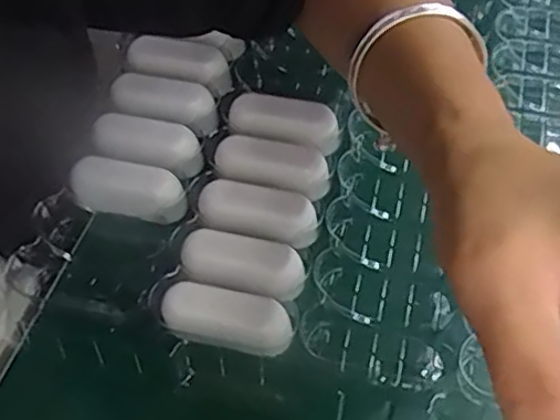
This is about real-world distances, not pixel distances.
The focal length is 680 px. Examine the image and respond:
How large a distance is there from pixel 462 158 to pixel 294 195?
6.31 inches

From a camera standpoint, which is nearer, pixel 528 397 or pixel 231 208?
pixel 528 397

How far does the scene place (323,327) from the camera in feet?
1.138

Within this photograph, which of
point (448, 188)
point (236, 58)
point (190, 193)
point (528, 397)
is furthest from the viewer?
point (236, 58)

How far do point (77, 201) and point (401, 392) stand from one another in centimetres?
20.3

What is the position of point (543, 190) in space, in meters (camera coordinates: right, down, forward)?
(0.072, -0.005, 0.185)

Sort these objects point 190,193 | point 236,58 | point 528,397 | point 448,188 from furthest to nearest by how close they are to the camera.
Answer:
1. point 236,58
2. point 190,193
3. point 448,188
4. point 528,397

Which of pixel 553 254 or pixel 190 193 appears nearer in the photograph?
pixel 553 254

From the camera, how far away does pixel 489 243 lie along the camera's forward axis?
0.567 ft

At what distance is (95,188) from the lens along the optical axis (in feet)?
1.231

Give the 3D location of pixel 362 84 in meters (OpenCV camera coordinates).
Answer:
(0.035, -0.054, 0.292)

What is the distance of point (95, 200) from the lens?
37.7 cm

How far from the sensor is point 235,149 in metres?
0.379

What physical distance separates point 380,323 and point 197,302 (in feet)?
0.307

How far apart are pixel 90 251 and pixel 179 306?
0.076 metres

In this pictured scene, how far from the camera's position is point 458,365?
335 millimetres

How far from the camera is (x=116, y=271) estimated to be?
14.65 inches

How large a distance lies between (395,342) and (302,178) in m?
0.099

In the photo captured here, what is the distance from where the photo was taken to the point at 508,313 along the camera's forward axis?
0.541 feet

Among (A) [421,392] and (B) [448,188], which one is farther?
(A) [421,392]

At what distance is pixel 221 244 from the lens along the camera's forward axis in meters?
0.349

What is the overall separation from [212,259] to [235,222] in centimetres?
2.4

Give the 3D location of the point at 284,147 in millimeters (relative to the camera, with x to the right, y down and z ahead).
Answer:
(2, -35, 381)
